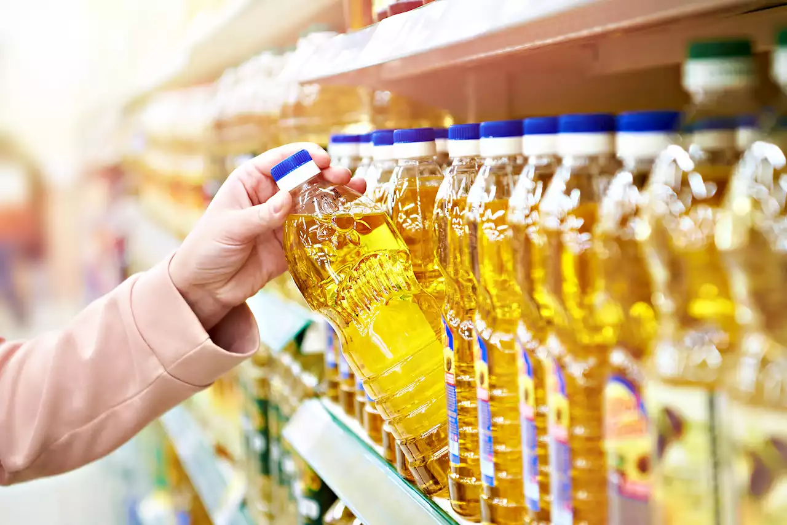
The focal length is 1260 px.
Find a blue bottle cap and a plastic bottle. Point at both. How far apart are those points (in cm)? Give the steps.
Blue bottle cap: at (648, 121), depth ≈ 73.0 cm
Plastic bottle: at (458, 319), depth ≈ 96.0 cm
Offset across the image ≈ 15.9 cm
Depth offset = 96.0 - 73.0 = 23.0 cm
Total distance = √(offset across the image² + depth offset²) = √(15.9² + 23.0²) = 28.0 cm
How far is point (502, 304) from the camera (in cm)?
89.9
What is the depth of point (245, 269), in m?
1.183
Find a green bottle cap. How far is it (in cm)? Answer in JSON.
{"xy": [720, 49], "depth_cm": 67.8}
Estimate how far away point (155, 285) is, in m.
1.211
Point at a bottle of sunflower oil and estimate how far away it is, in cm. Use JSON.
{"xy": [629, 309], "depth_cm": 75.7}
